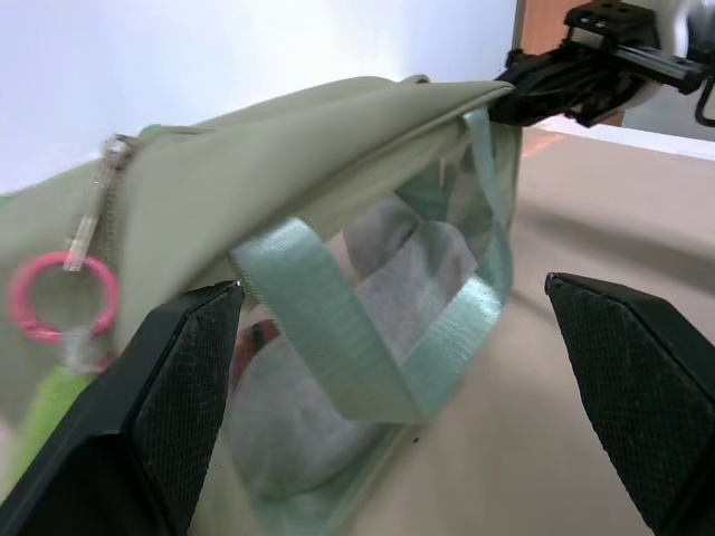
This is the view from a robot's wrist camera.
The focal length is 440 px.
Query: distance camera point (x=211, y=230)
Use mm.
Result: Maybe 116 mm.
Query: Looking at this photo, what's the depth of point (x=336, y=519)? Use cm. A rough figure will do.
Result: 19 cm.
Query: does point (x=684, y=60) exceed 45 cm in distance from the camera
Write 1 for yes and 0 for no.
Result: 0
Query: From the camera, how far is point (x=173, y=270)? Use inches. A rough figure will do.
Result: It's 4 in away.
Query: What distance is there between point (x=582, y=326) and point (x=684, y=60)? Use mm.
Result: About 238 mm.
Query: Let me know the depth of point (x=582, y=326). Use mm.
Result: Approximately 88 mm.
